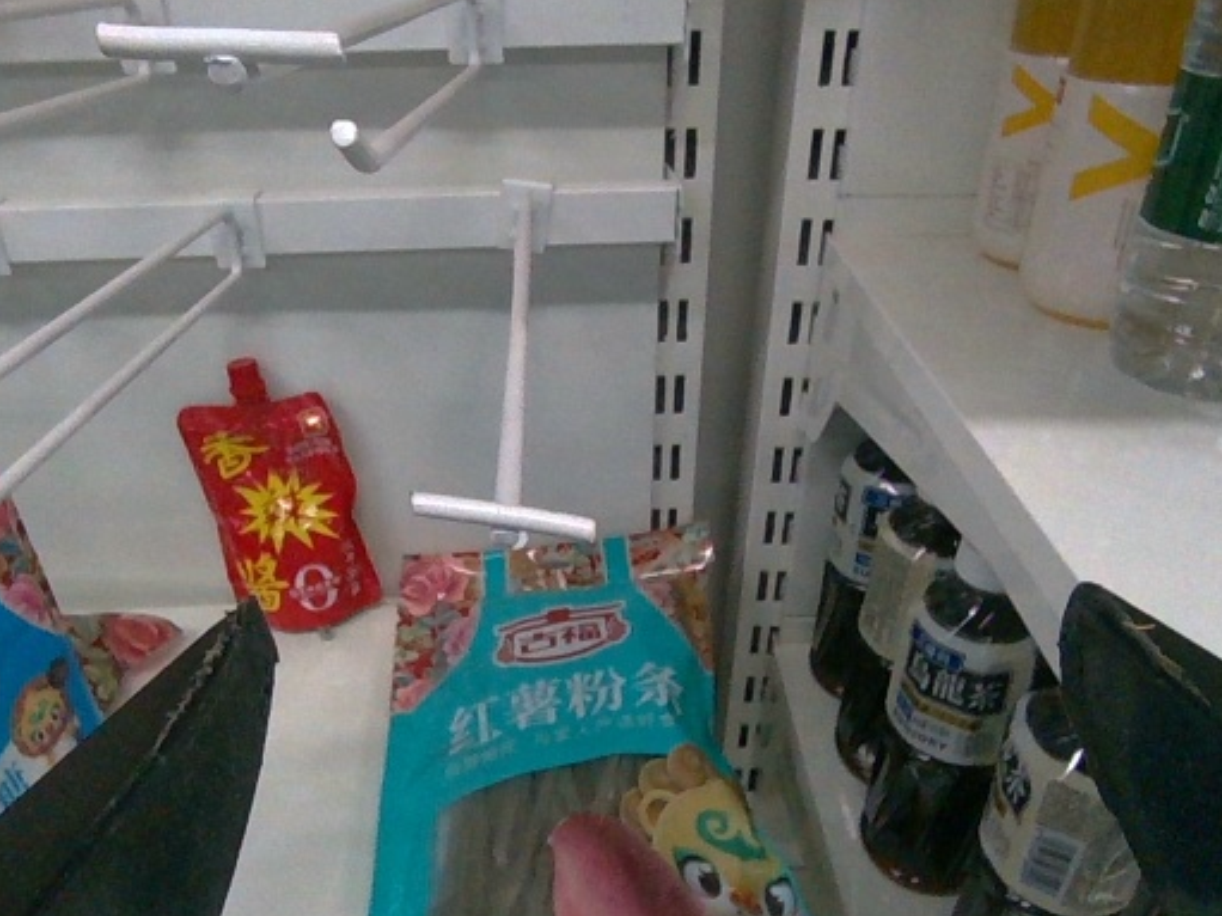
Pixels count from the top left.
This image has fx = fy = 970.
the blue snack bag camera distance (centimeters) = 42.8
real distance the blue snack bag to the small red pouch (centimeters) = 26.5
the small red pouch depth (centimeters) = 57.9
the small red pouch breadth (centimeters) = 9.0
